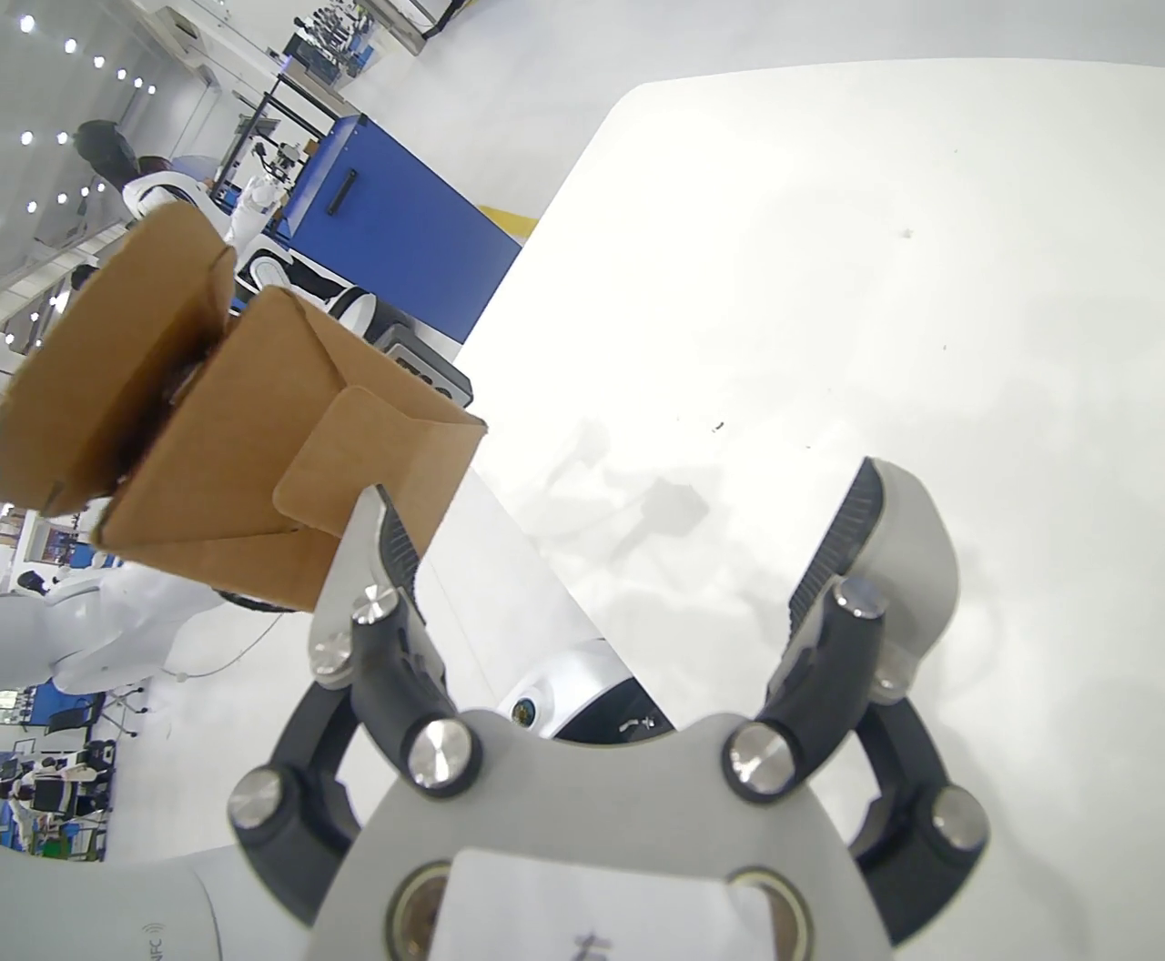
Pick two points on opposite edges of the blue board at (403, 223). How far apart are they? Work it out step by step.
Real span ≈ 38.2 cm
Opposite edges: (364, 288), (434, 174)
Span in the image = √((434 − 364)² + (288 − 174)²) = 134 px
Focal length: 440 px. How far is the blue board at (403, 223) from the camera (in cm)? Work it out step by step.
Depth = focal length × real span ÷ span in the image = 440 × 38.2 ÷ 134 = 125.4 cm
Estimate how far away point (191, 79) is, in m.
4.160
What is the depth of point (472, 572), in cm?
159.9
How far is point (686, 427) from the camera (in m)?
0.398
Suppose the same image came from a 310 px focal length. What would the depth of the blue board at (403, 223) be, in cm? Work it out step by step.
Depth = focal length × real span ÷ span in the image = 310 × 38.2 ÷ 134 = 88.4 cm
